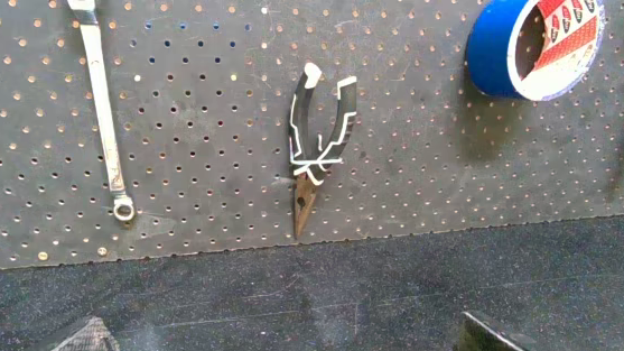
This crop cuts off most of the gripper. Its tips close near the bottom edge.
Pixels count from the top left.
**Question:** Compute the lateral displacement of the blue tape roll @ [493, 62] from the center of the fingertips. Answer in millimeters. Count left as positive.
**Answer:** -172

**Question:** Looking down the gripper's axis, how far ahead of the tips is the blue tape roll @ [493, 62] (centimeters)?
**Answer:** 27.2

